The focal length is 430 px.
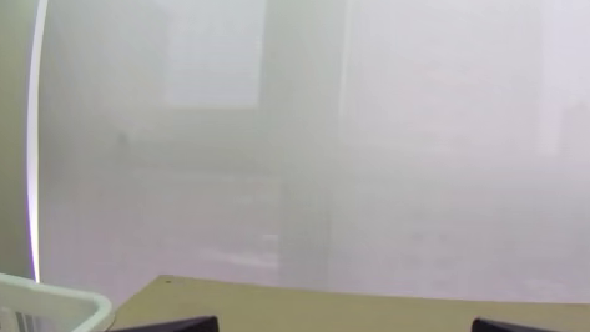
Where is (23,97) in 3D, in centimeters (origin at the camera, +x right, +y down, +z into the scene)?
(-55.2, -15.3, 74.1)

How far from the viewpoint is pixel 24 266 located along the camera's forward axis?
0.78 m

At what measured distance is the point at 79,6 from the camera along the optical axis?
70.3cm

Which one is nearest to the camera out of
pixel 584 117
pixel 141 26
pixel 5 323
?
pixel 5 323

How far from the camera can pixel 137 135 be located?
0.71 meters

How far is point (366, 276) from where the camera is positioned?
670 mm

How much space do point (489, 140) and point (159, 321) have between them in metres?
0.53

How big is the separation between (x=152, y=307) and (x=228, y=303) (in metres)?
0.08

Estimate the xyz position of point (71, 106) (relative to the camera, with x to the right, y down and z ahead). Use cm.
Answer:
(-41.6, -12.0, 72.3)

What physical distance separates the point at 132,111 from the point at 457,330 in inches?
23.72

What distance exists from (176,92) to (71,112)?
0.22 meters

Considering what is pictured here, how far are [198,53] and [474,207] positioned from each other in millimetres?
507

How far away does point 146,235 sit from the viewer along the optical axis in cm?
72.0

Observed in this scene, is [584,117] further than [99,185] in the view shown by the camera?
No

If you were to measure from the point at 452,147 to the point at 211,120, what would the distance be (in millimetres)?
381

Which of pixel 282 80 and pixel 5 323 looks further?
pixel 282 80

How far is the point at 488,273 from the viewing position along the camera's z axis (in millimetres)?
640

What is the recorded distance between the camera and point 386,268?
26.17 inches

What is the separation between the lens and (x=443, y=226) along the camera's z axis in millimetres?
646

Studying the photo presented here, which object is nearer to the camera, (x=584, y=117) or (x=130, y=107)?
(x=584, y=117)

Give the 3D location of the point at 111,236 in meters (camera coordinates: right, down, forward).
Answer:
(-0.339, 0.119, 0.732)

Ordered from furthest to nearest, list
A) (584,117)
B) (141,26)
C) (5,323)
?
(141,26), (584,117), (5,323)

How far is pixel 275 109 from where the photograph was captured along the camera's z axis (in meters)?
0.67
